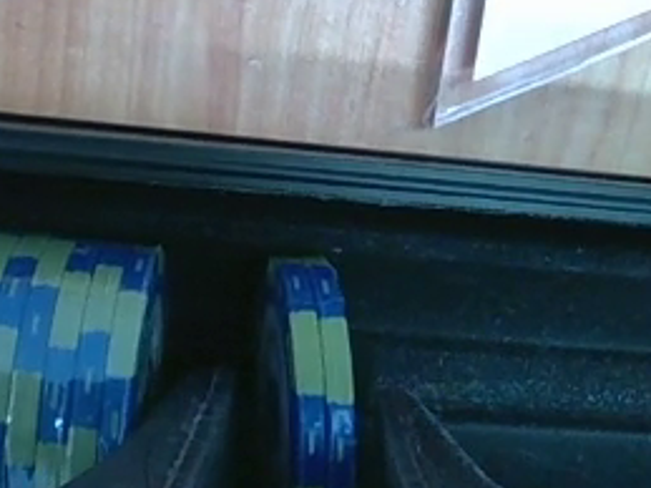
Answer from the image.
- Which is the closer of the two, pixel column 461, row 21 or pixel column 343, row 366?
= pixel column 343, row 366
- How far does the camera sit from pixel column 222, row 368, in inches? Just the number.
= 5.6
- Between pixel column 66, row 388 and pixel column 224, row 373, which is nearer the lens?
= pixel column 66, row 388
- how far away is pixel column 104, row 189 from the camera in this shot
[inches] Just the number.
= 5.1
